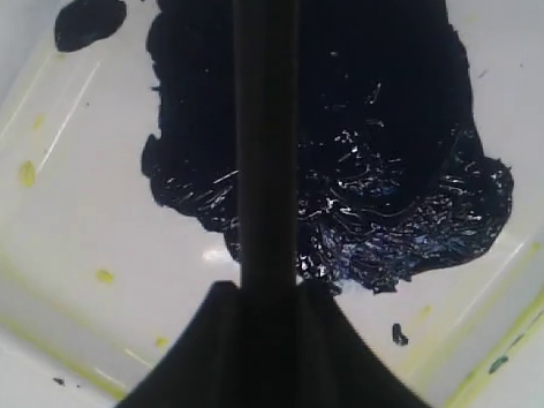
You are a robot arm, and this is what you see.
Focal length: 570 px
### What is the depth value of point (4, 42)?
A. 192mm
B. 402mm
A.

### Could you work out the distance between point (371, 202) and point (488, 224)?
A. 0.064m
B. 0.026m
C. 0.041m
C.

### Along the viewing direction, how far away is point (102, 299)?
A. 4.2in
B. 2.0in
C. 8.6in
C.

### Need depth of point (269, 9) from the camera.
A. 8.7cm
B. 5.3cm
A.

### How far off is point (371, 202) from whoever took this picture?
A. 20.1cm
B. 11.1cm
A.

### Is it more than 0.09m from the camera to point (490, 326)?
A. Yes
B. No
A.

